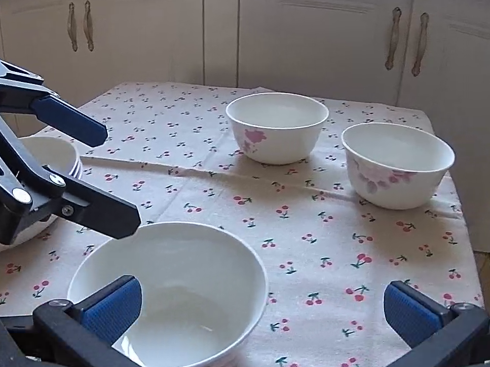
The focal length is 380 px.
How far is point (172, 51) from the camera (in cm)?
87.5
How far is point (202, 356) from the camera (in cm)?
21.0
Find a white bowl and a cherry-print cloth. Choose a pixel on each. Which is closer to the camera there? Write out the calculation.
White bowl: at (264, 140), depth ≈ 37.6 cm
Cherry-print cloth: at (331, 250), depth ≈ 29.6 cm
Compare the depths: 29.6 < 37.6
Answer: cherry-print cloth
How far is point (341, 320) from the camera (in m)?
0.236
